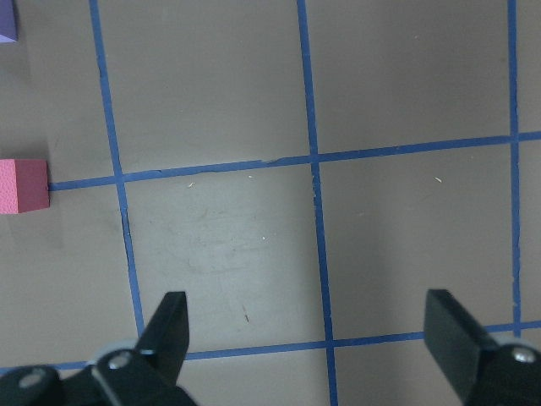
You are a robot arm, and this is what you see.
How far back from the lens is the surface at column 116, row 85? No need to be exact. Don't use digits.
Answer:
Four hundred sixty-eight millimetres.
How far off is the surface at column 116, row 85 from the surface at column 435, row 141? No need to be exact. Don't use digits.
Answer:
Three hundred eighty-six millimetres.
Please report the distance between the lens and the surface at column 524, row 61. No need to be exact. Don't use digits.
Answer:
Four hundred fifty-nine millimetres.
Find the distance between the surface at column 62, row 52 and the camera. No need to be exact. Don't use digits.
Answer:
Four hundred sixty-four millimetres.
